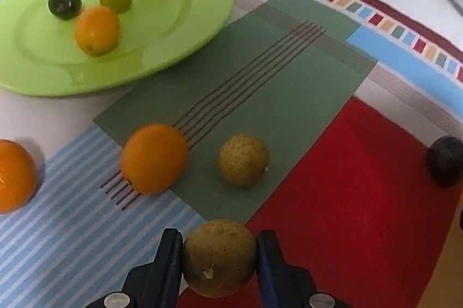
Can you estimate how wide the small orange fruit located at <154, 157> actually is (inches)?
1.2 in.
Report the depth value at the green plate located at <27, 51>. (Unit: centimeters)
21.7 cm.
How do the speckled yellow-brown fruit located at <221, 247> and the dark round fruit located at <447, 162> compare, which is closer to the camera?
The speckled yellow-brown fruit.
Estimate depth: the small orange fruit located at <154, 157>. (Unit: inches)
6.0 in.
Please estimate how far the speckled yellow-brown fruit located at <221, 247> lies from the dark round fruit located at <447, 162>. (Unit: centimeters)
14.8 cm.
